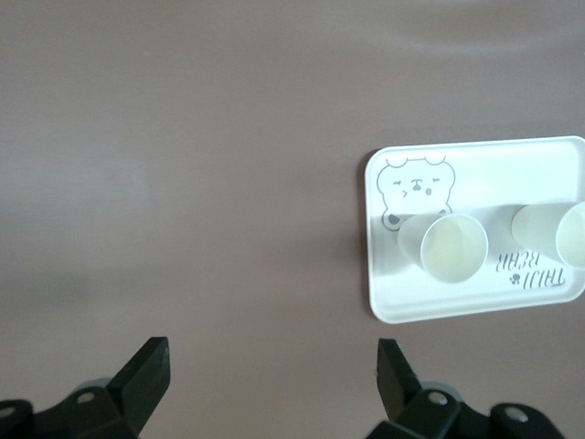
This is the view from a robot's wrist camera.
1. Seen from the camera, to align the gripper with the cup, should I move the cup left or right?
left
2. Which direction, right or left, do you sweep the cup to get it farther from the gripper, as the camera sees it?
right
